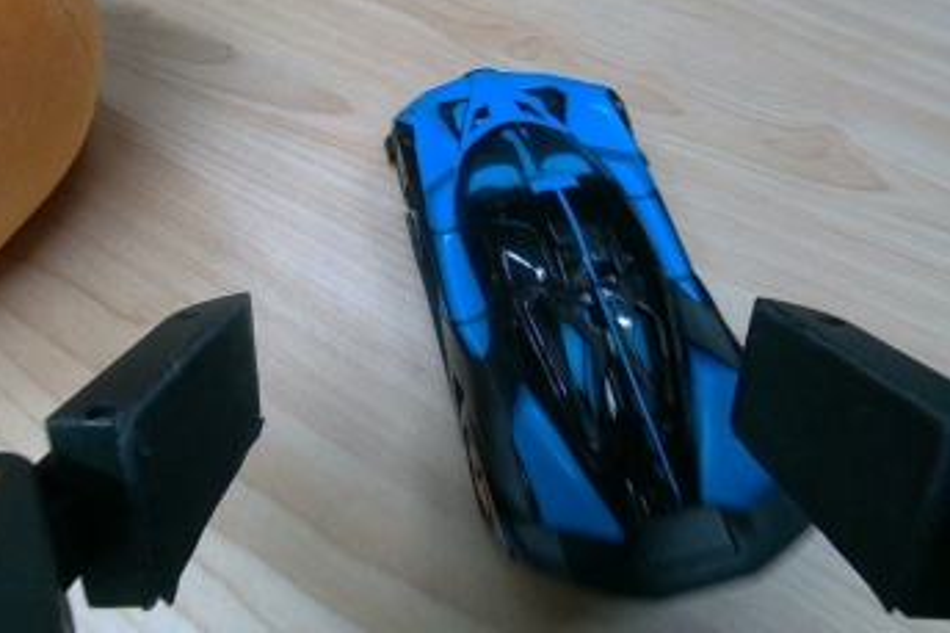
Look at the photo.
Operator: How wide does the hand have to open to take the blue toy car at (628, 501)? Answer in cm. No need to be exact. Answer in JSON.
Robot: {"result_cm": 6}
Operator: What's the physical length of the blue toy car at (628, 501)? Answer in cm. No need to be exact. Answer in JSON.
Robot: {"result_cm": 14}
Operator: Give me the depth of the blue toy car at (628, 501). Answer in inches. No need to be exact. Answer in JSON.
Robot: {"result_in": 5}
